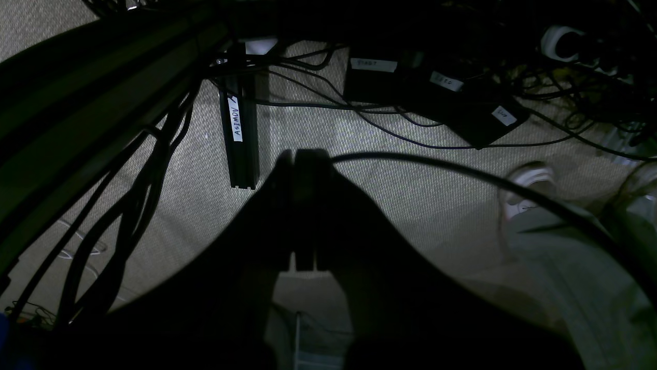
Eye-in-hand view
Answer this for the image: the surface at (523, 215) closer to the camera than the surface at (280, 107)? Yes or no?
No
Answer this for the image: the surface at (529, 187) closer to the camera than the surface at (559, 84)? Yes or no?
No
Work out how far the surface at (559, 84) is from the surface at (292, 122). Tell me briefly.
It comes to 0.547m.
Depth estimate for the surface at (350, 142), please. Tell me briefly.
The camera is 0.681m from the surface at (350, 142).
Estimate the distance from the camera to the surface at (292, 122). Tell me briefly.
The camera is 0.658m from the surface at (292, 122).
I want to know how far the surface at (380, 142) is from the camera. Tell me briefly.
It's about 0.676m away.
